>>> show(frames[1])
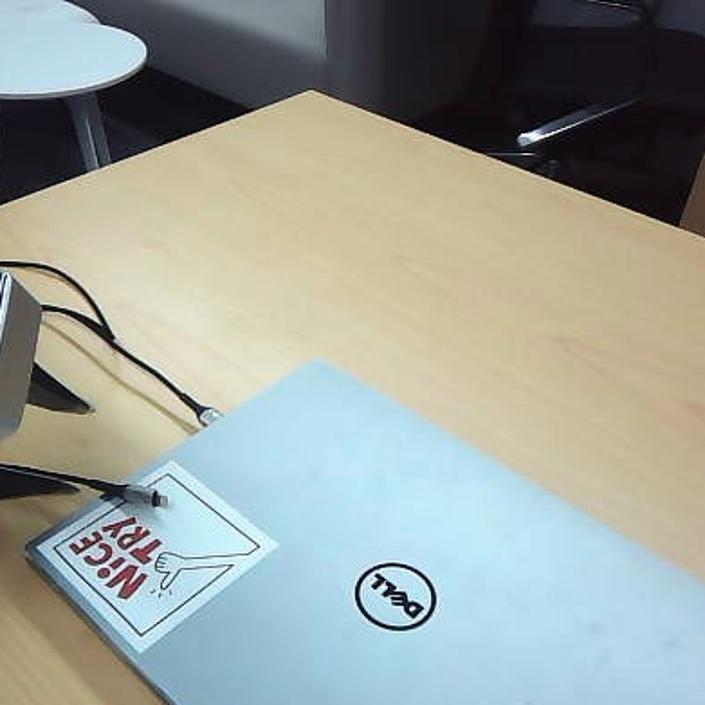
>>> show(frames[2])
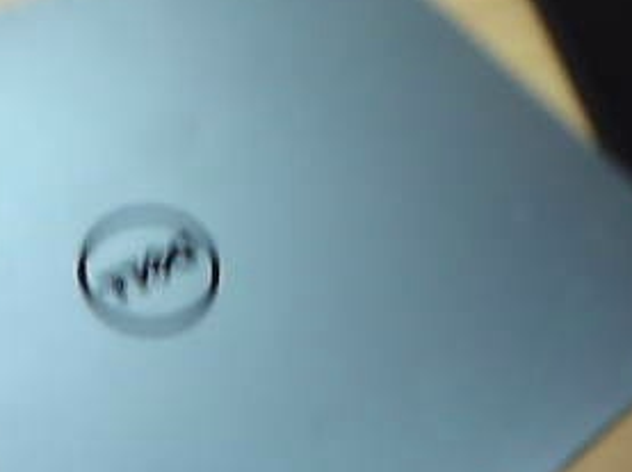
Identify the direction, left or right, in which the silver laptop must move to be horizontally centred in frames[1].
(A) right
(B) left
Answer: B
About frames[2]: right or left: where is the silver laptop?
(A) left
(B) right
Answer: A
